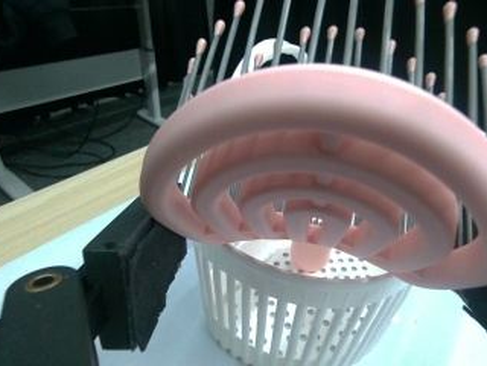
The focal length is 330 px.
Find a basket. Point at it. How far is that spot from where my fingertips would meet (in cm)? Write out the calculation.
Where the fingertips would meet: at (305, 205), depth ≈ 11.4 cm
Basket: at (297, 313), depth ≈ 12.4 cm
Ahead = object depth − fingertip depth = 12.4 − 11.4 = 1.0 cm
Right of the fingertips ≈ -0.2 cm
Down from the fingertips ≈ 4.2 cm
Straight-line distance = √(ahead² + right² + down²) = √(1.0² + (-0.2)² + 4.2²) = 4.3 cm
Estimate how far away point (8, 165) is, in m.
1.369
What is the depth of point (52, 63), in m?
1.339
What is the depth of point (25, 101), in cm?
130.8
